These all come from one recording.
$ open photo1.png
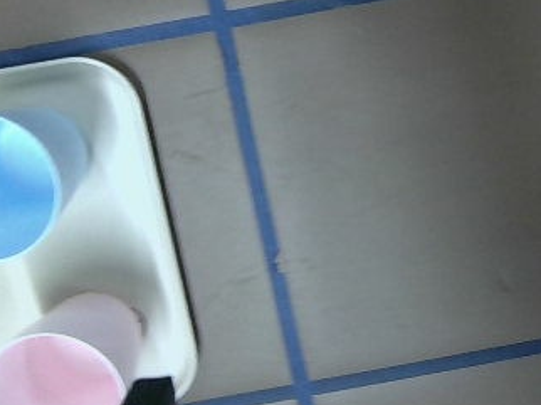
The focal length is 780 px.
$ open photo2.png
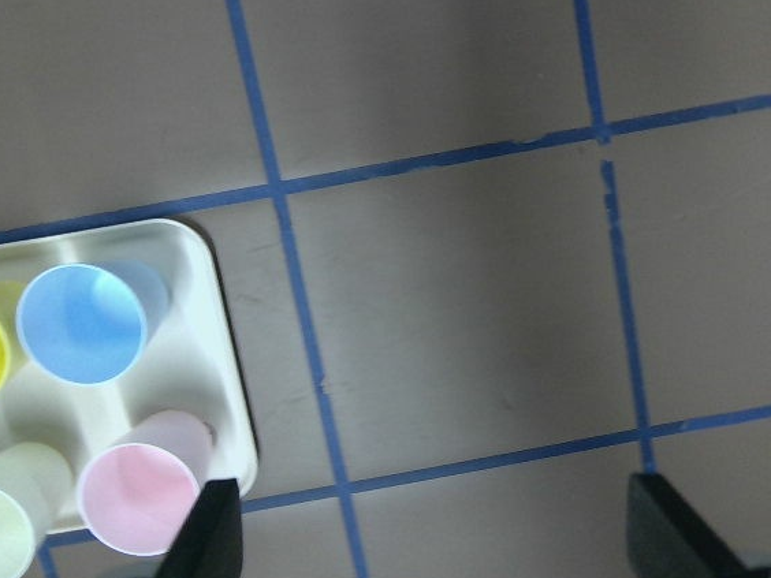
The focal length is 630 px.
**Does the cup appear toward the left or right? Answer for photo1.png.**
left

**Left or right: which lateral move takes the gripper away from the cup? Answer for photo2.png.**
right

